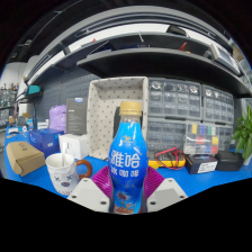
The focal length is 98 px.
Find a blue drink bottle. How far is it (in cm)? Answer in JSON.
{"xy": [127, 158], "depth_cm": 10.2}
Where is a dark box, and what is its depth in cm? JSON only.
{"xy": [202, 165], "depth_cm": 26.0}
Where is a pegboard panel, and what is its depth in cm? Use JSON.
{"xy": [78, 86], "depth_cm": 73.0}
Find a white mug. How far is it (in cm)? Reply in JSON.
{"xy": [62, 170], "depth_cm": 15.7}
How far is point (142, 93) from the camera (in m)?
0.417
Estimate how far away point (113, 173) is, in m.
0.109
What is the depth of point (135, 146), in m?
0.105
